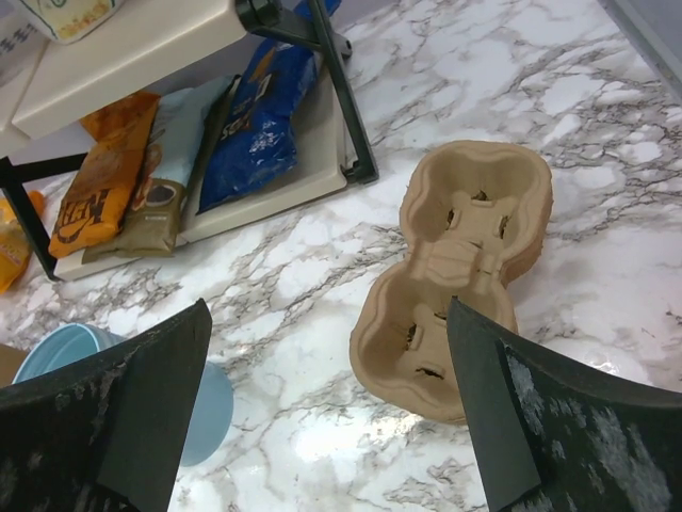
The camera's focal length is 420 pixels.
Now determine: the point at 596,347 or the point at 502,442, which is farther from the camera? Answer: point at 596,347
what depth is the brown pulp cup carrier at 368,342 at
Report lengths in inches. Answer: 12.0
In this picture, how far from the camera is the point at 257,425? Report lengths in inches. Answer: 16.1
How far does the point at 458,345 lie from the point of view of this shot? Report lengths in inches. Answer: 5.3
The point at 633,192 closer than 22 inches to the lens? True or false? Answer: True.
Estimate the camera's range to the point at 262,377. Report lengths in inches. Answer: 16.8
